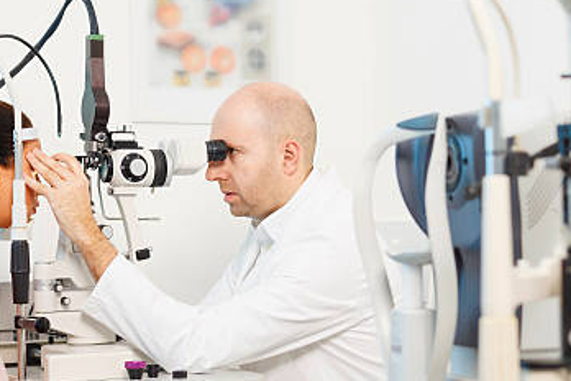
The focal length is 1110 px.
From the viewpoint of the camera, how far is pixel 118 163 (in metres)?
2.25

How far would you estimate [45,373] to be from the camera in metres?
2.17

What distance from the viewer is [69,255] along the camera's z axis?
7.43 feet

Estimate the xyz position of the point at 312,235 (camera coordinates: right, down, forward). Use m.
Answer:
(0.05, 0.09, 2.24)

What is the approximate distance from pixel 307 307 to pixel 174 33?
5.18 ft

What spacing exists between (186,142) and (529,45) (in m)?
1.09

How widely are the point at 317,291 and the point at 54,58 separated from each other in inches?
58.0

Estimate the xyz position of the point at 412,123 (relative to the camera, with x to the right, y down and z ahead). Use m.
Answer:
(0.16, -0.08, 1.36)

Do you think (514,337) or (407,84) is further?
(407,84)

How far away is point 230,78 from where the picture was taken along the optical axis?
141 inches

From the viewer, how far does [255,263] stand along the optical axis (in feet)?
8.12

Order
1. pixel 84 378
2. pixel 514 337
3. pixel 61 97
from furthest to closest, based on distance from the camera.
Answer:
pixel 61 97 > pixel 84 378 > pixel 514 337

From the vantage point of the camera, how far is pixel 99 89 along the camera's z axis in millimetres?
2259

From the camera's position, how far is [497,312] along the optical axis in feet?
3.57

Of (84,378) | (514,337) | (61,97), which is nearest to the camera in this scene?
(514,337)

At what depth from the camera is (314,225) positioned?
2.27 meters

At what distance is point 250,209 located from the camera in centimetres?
243

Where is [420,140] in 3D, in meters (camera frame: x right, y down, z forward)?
(0.17, -0.06, 1.36)

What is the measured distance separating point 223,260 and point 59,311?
51.3 inches

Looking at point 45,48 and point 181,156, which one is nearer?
point 181,156

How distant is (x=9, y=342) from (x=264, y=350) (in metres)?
0.65

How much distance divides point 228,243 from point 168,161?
120cm

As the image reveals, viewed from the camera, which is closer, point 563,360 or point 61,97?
point 563,360
